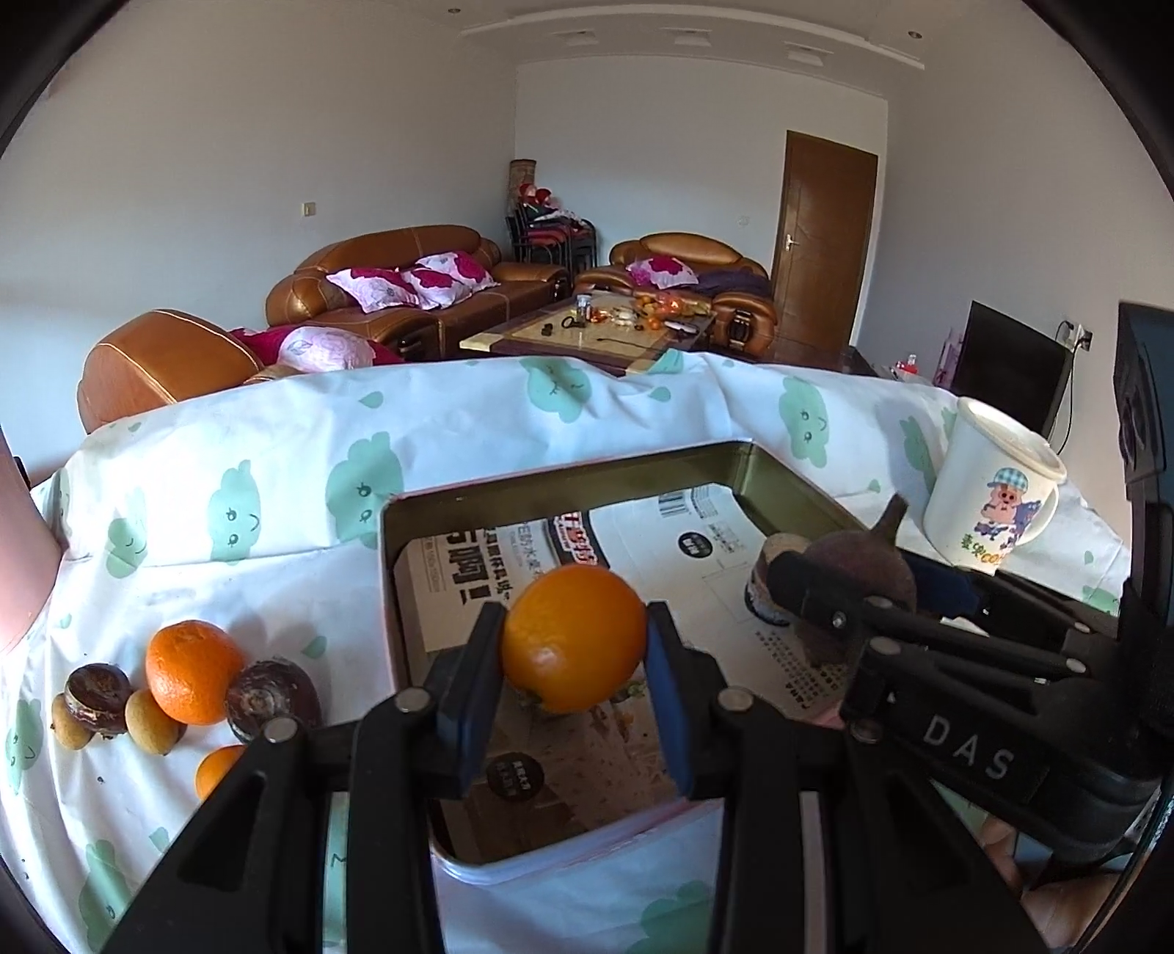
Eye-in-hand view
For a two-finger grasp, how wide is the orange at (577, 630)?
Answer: Somewhere near 3.4 cm.
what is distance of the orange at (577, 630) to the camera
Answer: It's about 10.1 cm away.
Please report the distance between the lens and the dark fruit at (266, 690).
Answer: It's roughly 12.3 cm from the lens.
